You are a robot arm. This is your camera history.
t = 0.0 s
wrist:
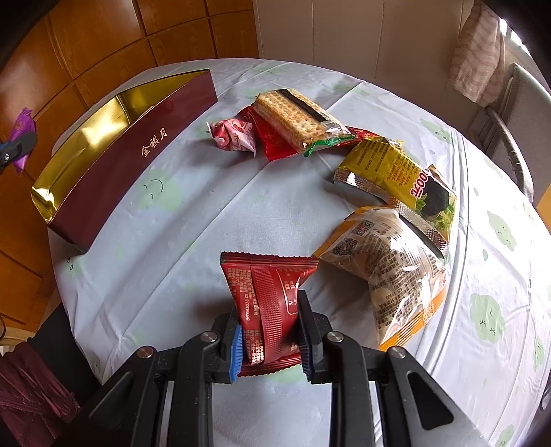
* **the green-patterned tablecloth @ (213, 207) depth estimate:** 16.0 cm
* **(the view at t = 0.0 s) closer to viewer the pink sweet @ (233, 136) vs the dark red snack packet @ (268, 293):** The dark red snack packet
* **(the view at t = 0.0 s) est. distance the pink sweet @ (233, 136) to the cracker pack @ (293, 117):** 5.6 cm
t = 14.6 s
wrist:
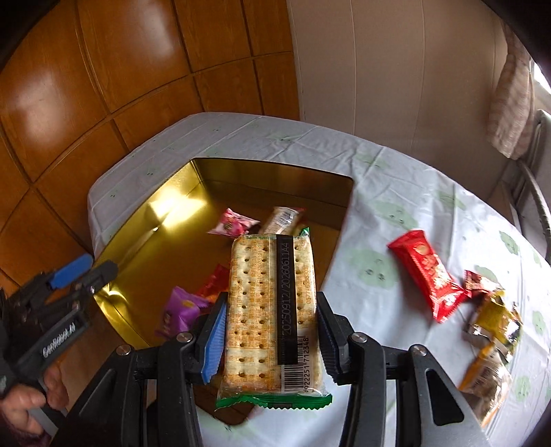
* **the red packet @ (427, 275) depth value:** 18.1 cm
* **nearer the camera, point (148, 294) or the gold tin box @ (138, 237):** Point (148, 294)
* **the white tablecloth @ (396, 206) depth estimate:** 26.1 cm
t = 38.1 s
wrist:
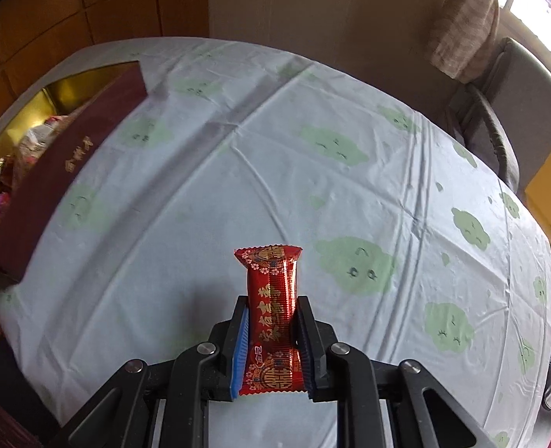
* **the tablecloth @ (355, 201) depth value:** 19.2 cm
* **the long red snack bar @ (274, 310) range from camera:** 10.7 cm
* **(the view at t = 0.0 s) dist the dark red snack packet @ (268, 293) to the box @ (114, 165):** 18.2 cm
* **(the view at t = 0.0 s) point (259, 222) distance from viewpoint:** 15.0 cm
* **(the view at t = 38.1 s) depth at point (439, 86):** 79.4 cm
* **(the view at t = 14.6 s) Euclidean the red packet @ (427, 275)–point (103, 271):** 31.3 cm
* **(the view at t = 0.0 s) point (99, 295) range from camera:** 13.1 cm
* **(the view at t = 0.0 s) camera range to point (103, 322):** 12.0 cm
